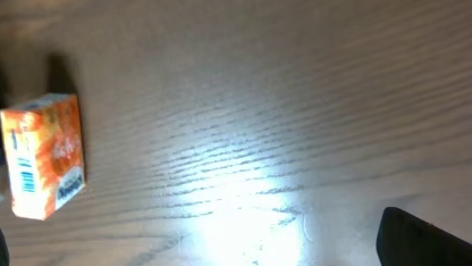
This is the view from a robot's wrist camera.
Question: To slide the barcode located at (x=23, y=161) toward the centre of the photo, which side of it should I push, right or left?
Answer: left

Question: If you swept your gaze across the photo from one side edge to the other, which edge, left or right, should you start from to reach the barcode as early as possible?
Answer: left

